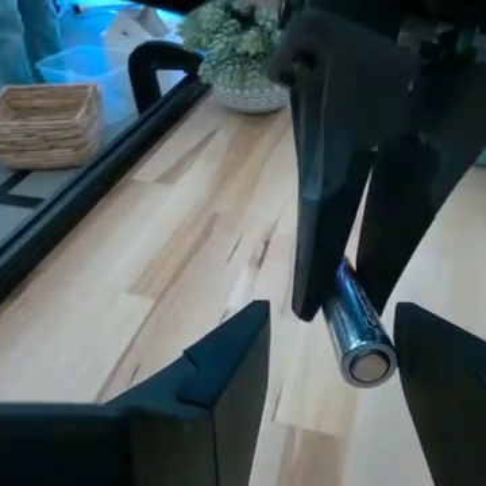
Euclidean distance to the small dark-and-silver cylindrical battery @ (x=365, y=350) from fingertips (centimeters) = 1
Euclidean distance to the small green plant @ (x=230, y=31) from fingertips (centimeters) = 34
